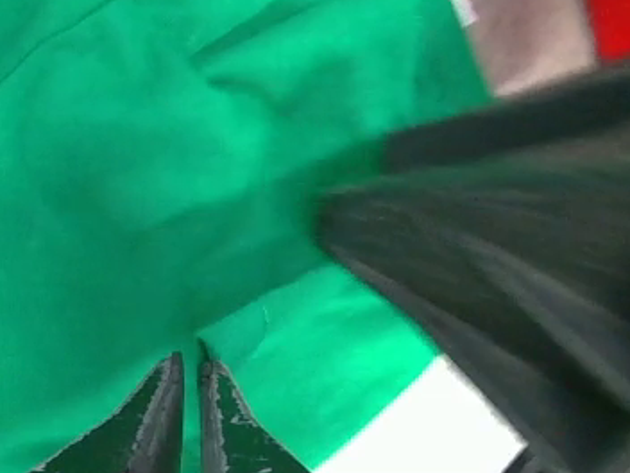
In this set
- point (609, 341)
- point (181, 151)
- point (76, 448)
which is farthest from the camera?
point (181, 151)

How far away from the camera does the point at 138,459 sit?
8.7 cm

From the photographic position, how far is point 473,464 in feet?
0.944

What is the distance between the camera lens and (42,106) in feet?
0.489

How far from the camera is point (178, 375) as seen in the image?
134 millimetres

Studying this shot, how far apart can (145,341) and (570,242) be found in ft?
0.335

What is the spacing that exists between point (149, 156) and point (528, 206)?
8.6 cm

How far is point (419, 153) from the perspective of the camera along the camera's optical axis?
0.583 ft

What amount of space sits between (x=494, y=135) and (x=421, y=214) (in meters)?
0.037

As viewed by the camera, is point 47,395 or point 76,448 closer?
point 76,448

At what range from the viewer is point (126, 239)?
0.546ft

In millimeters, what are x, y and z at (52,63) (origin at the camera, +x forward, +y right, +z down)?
(151, -58, -38)

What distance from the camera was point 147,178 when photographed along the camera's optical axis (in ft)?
0.546

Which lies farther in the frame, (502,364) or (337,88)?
(337,88)

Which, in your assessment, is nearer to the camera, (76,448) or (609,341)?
(76,448)

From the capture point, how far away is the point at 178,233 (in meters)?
0.175

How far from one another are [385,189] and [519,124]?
37mm

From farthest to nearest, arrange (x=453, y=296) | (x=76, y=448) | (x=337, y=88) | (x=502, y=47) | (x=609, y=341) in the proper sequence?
1. (x=502, y=47)
2. (x=337, y=88)
3. (x=453, y=296)
4. (x=609, y=341)
5. (x=76, y=448)

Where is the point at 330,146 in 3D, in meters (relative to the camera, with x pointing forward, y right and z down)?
(0.197, 0.004, -0.025)

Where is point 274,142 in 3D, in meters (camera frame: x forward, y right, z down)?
(0.187, -0.011, -0.024)

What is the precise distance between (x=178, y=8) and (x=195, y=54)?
0.038ft

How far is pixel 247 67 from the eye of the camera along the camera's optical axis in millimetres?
180
